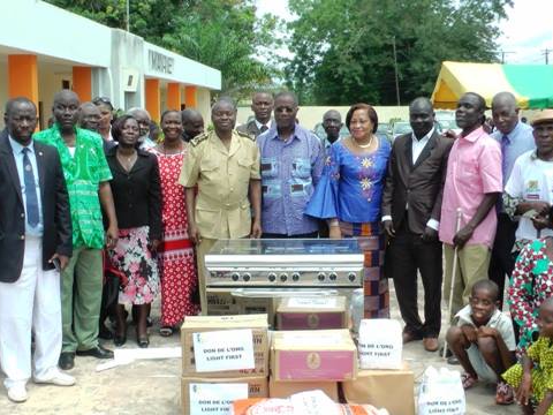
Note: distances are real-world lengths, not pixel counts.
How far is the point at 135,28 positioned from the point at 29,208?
25415mm

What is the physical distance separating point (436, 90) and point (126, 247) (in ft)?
34.9

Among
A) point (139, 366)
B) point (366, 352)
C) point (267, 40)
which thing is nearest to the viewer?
point (366, 352)

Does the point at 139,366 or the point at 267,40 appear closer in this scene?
the point at 139,366

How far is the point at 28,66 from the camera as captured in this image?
12.0 metres

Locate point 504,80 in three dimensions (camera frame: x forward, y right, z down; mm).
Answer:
(13388, 4237, -2372)

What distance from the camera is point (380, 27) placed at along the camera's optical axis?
3924cm

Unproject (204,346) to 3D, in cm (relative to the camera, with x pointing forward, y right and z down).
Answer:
(379, -38, 74)

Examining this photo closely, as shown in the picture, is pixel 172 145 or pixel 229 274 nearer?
pixel 229 274

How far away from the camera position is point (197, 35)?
26.6 metres

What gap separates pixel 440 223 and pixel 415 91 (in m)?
34.8

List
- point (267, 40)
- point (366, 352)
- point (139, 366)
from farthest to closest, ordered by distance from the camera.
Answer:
1. point (267, 40)
2. point (139, 366)
3. point (366, 352)

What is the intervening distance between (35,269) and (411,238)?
2748mm

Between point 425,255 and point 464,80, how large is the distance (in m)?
8.49

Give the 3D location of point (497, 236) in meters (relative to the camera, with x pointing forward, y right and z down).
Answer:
(5.24, 1.61, 0.21)

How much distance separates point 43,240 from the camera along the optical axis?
456cm

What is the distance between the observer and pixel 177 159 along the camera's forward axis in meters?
5.66

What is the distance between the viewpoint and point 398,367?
393 centimetres

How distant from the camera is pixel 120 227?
5.47 meters

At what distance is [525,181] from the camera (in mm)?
4762

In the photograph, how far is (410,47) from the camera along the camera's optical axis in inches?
1545

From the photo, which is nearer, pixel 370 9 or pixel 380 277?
pixel 380 277

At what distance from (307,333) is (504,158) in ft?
7.82
